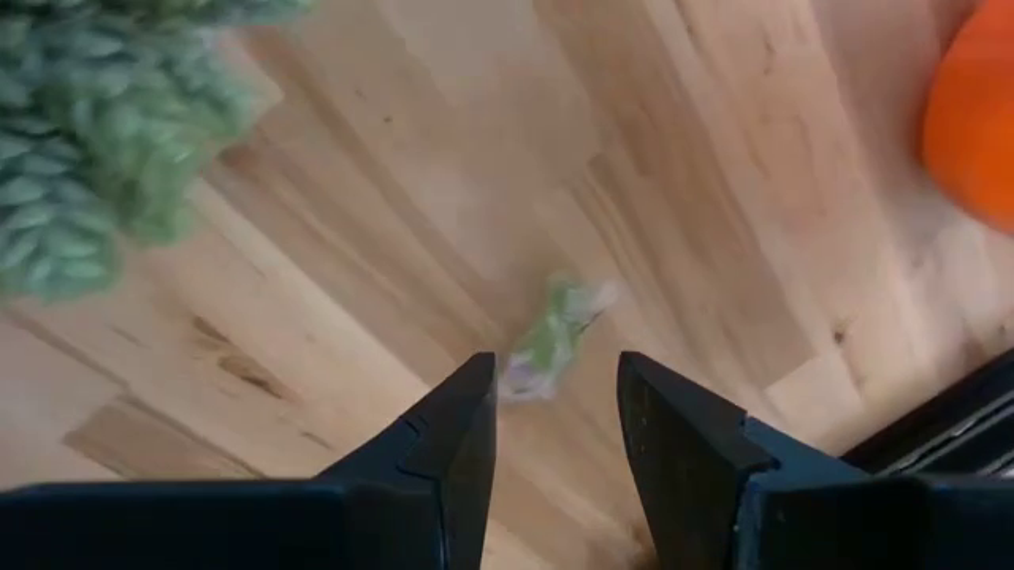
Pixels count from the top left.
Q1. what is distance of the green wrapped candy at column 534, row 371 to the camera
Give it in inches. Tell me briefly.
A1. 10 in from the camera.

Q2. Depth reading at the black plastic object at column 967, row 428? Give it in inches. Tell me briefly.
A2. Roughly 12 in.

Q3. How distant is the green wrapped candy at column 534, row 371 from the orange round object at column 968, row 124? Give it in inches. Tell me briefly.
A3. 8 in

